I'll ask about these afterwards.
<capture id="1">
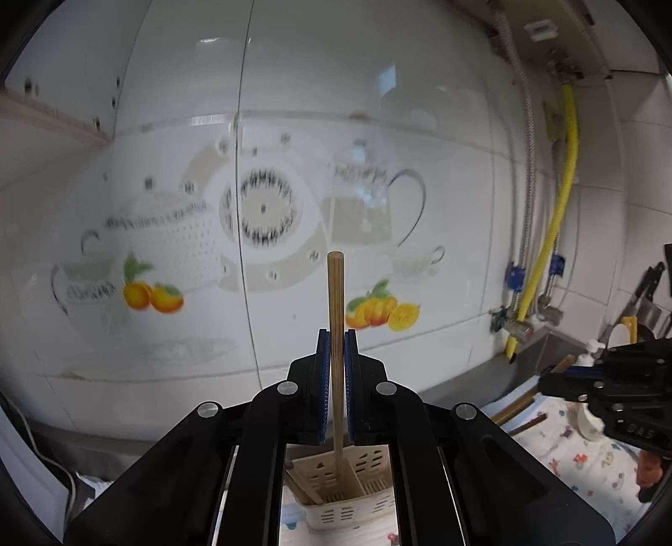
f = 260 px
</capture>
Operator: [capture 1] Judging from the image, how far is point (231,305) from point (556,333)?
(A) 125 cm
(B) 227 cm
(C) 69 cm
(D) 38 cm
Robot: C
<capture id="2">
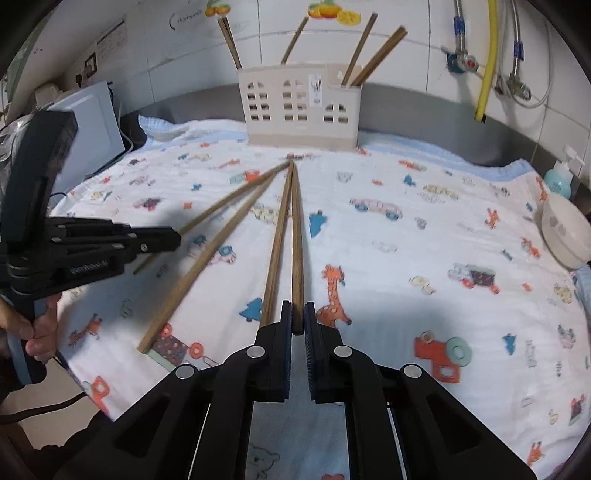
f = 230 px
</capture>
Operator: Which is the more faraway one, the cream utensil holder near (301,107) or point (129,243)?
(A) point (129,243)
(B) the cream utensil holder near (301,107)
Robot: B
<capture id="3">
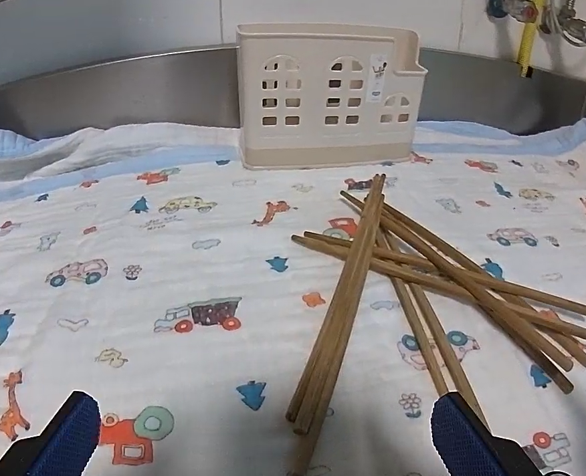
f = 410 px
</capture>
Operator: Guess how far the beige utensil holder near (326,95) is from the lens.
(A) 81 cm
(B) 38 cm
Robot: B
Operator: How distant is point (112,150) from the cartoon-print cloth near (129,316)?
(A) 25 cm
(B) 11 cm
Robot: A
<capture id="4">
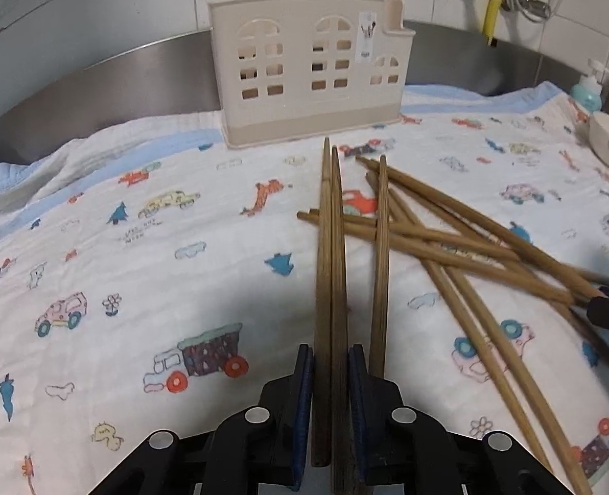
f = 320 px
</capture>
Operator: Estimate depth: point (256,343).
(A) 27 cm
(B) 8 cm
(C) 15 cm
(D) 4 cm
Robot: C
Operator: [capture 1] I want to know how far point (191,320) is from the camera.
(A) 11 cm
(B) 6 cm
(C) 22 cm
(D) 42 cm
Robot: C
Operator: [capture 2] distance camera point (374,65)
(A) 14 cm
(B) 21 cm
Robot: B
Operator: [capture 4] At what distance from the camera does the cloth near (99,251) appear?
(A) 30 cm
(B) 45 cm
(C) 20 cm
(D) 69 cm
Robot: C
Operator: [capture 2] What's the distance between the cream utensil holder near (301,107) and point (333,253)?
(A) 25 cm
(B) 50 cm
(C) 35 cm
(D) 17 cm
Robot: A
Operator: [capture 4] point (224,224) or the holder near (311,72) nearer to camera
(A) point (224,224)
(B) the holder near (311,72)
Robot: A
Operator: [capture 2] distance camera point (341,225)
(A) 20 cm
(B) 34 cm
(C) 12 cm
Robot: A
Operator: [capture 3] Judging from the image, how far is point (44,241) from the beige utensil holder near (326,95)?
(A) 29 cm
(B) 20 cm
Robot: A
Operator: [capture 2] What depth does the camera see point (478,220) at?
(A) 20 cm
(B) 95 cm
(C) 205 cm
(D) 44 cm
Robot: A
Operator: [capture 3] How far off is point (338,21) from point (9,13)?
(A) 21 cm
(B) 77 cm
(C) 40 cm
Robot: C
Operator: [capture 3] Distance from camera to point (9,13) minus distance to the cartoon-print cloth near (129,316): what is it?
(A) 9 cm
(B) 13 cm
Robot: A
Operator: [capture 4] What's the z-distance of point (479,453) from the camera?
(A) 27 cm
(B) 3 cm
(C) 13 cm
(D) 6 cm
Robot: D
